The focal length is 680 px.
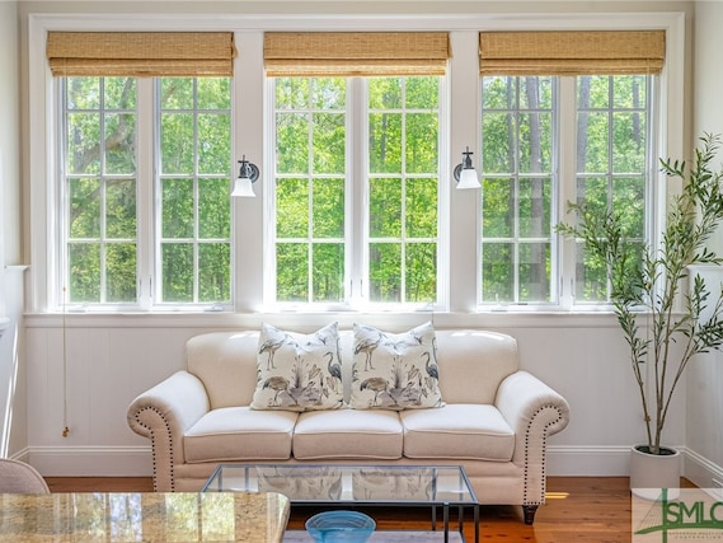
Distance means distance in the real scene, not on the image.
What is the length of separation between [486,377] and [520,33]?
2136 mm

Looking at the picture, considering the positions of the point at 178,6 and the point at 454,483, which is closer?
the point at 454,483

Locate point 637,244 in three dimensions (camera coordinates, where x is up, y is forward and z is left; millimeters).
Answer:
(171, 4351, -1770)

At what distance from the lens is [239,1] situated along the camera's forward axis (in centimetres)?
417

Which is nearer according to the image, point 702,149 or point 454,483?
point 454,483

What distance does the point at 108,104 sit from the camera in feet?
14.1

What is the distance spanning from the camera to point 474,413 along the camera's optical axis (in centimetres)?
363

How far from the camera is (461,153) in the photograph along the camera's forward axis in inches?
167

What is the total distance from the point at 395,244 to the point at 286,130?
3.33 ft

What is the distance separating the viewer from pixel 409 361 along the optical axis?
3793 mm

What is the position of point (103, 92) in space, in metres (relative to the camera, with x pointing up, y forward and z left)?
(1.15, 4.31, 1.65)

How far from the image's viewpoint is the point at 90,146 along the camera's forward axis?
4.33 metres

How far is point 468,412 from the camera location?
366cm

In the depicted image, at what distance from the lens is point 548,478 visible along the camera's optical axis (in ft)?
13.7

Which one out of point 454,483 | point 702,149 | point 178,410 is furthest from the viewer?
point 702,149

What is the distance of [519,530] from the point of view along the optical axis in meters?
3.35

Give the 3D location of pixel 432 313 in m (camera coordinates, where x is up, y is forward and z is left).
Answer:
(-0.26, 4.21, -0.44)

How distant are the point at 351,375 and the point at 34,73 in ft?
8.90

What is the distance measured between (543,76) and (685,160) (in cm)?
101

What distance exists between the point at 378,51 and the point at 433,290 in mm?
1545

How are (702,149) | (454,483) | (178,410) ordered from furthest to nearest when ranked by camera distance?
(702,149), (178,410), (454,483)

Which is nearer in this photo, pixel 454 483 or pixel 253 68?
pixel 454 483

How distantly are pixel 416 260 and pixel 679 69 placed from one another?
202 cm
